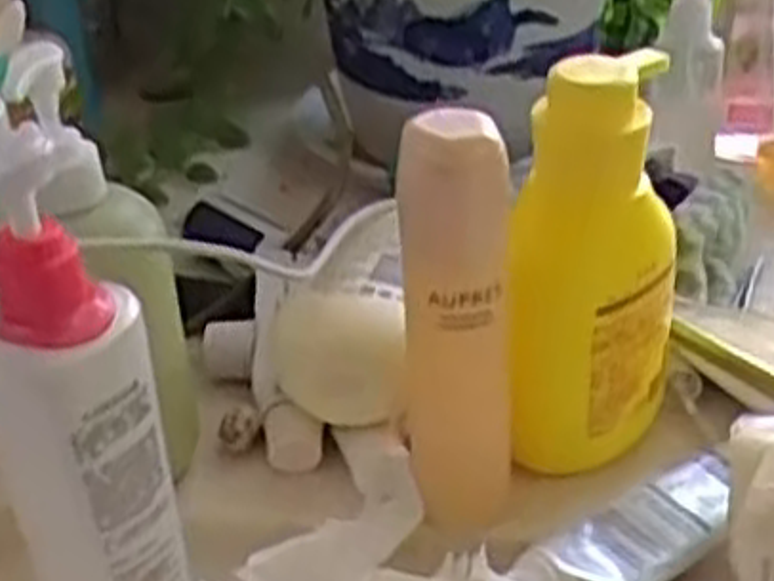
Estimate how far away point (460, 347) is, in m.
0.508
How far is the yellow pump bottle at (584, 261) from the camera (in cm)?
55.0
